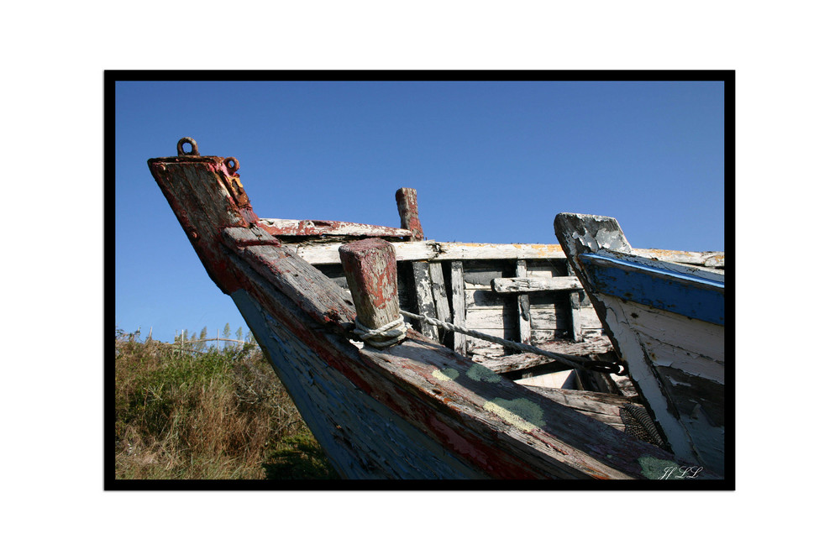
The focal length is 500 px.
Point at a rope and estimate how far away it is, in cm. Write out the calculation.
Position in the image: (521, 347)
Edge pixels: (400, 311), (616, 372)
Apparent span = sqrt((616 - 400)**2 + (372 - 311)**2) = 224 px
Real span ~ 71.2 cm
Depth = focal length * real span / apparent span = 500 * 71.2 / 224 = 158.9 cm
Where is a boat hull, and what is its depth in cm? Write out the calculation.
Position in the image: (658, 332)
Edge pixels: (593, 217), (724, 466)
Apparent span = sqrt((724 - 593)**2 + (466 - 217)**2) = 281 px
Real span ~ 81.9 cm
Depth = focal length * real span / apparent span = 500 * 81.9 / 281 = 145.7 cm
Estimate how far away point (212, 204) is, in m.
2.168
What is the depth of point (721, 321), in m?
1.347
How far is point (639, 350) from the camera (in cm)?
148.8
